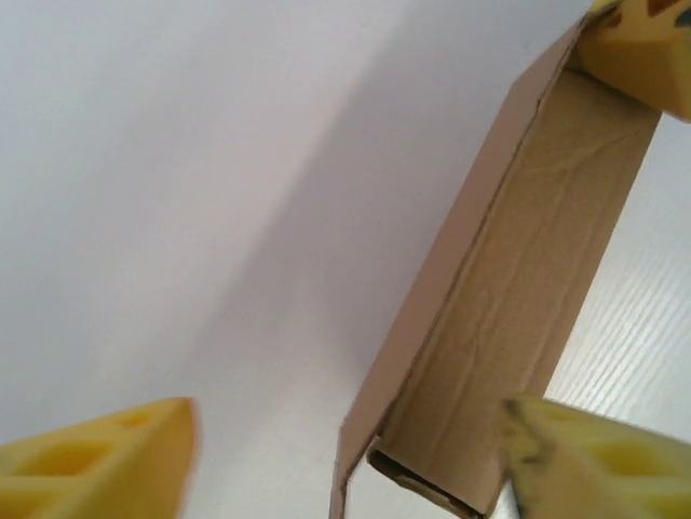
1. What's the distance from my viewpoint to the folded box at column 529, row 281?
0.140 m.
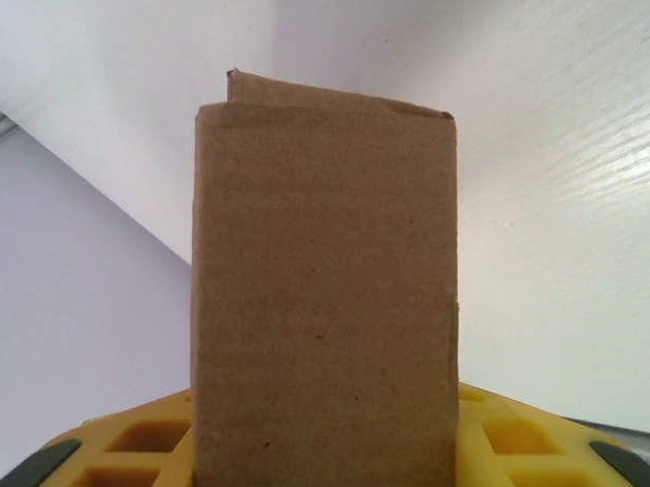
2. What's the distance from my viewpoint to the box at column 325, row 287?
0.059 m.
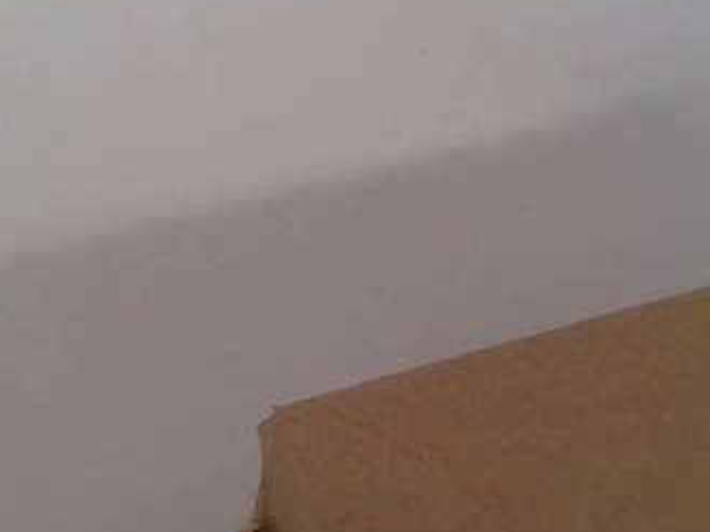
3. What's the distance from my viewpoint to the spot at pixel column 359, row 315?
0.213 m.
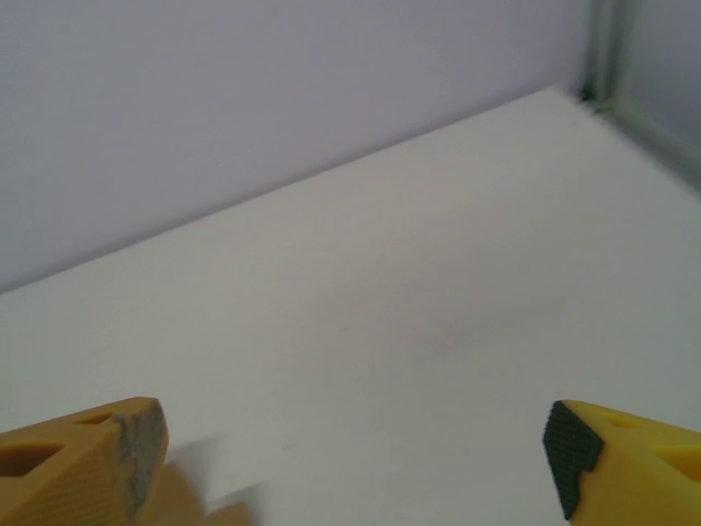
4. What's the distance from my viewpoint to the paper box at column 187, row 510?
0.298 m.
